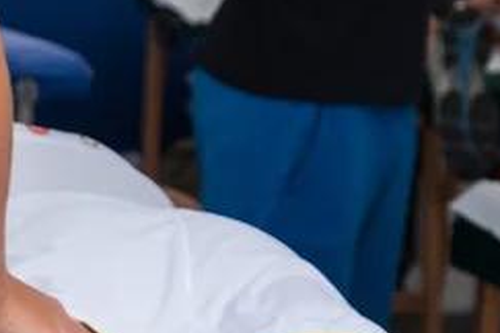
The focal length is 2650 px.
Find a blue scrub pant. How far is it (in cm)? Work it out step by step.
Pixel: (313, 181)
Endpoints: (192, 85), (402, 249)
Apparent size = √((402 - 192)² + (249 - 85)²) = 266 px
Physical size ≈ 37.8 cm
Distance from the camera = focal length · physical size / apparent size = 2650 · 37.8 / 266 = 376.6 cm
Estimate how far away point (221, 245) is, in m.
2.935
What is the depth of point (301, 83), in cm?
369.2
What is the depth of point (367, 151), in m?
3.715
